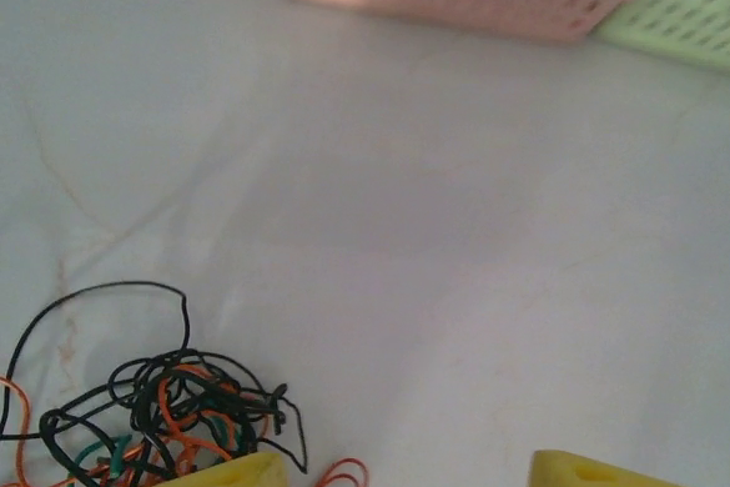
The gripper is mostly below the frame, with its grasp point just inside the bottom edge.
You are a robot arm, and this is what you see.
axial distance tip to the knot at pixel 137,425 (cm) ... 8
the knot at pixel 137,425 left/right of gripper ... left
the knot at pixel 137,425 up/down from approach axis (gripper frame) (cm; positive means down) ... 5
